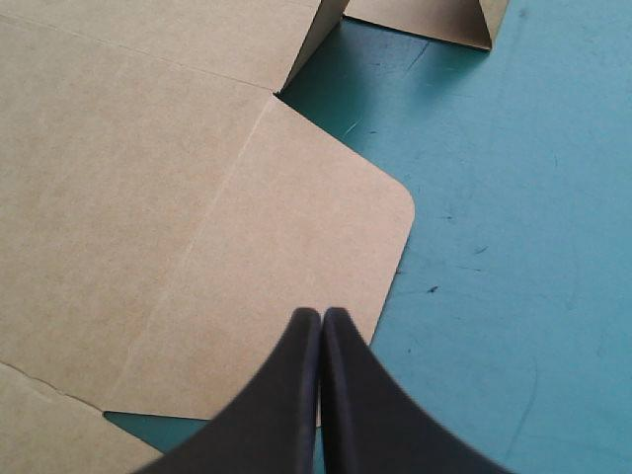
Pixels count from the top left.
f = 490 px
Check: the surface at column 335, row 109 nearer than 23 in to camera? Yes.
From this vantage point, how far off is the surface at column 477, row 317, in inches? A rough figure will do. 9 in.
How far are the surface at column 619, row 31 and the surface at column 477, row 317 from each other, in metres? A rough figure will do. 0.22 m.
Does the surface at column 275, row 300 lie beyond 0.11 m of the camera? Yes.
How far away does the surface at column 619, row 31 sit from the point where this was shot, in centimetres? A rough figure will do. 32 cm.
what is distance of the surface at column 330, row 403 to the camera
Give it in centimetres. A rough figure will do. 9 cm.
